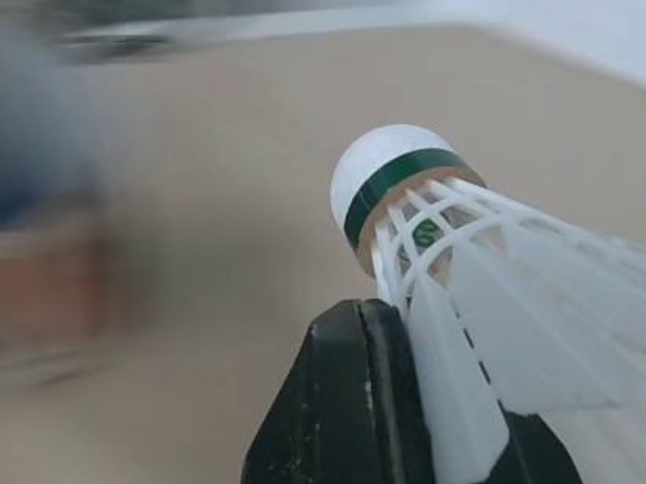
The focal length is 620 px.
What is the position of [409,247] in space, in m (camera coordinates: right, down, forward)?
(0.013, 0.001, 0.090)

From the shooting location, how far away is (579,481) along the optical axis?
0.059 m

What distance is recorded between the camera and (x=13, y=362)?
24.4cm

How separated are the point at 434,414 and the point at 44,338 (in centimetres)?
23.0

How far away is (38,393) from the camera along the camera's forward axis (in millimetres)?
235

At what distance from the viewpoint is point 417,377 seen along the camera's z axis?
0.220ft

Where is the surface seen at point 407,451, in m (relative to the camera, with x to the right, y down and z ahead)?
(0.008, 0.021, 0.060)

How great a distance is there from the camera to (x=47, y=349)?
249 millimetres

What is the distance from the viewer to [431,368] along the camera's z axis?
0.220ft

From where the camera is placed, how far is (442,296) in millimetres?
79

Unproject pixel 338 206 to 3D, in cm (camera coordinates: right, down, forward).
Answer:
(0.3, -0.6, 11.2)

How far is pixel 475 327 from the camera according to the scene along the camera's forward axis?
0.237 ft

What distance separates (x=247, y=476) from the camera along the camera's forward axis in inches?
2.39

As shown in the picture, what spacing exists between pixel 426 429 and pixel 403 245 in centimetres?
3.8
